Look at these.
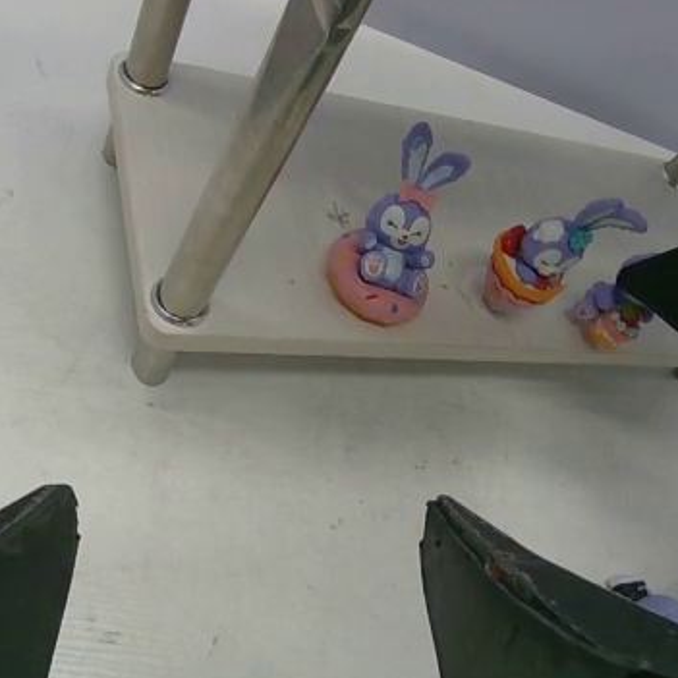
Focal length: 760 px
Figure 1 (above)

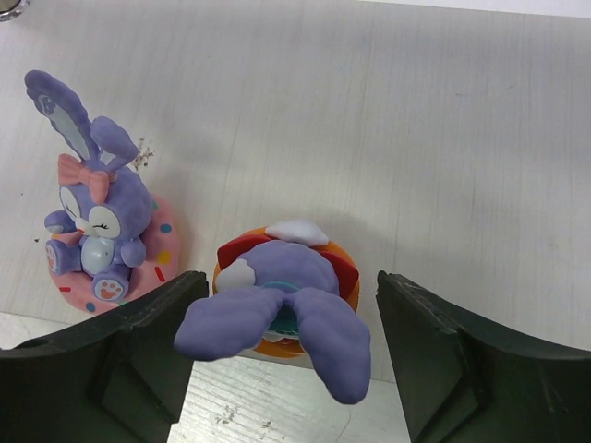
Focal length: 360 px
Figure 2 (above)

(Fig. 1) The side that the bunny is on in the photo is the right.
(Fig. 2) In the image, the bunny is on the left.
